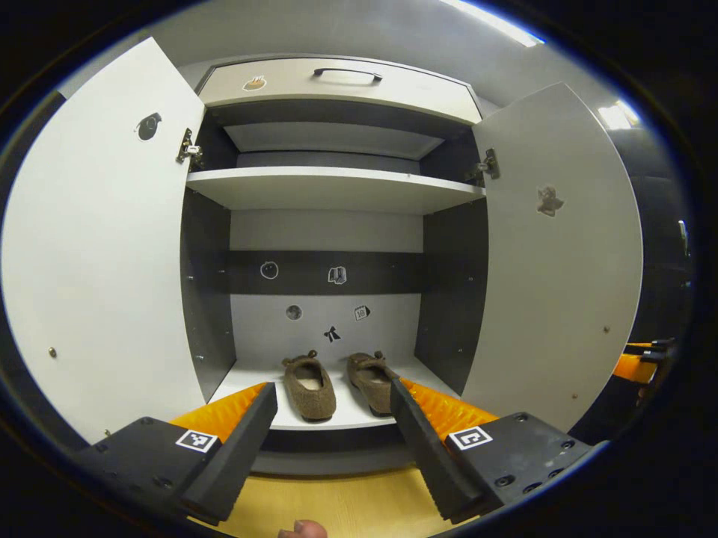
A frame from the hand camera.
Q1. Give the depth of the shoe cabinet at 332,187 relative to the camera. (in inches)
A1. 15.6 inches.

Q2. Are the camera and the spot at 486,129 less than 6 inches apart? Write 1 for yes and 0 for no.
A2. 0

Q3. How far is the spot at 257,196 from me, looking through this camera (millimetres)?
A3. 420 millimetres.

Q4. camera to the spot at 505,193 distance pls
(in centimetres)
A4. 32.1 centimetres.

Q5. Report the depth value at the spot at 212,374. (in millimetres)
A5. 366 millimetres.

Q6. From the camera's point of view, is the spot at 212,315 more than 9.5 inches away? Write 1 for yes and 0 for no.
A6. 1

